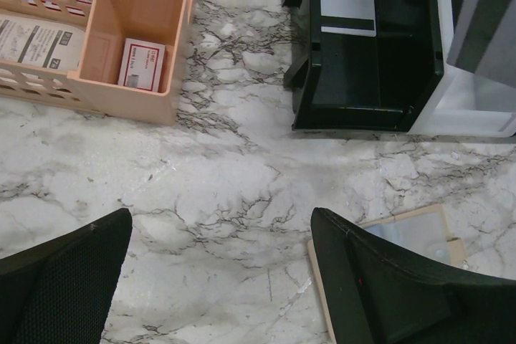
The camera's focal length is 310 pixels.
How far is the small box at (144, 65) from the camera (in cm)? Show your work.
True span ≈ 3.6 cm
Edge pixels: (122, 61), (161, 68)
Span in pixels = √((161 − 122)² + (68 − 61)²) = 40 px
Depth = focal length × true span ÷ span in pixels = 310 × 3.6 ÷ 40 = 27.9 cm
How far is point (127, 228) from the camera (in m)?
0.144
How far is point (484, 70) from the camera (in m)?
0.183
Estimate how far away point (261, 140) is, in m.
0.318
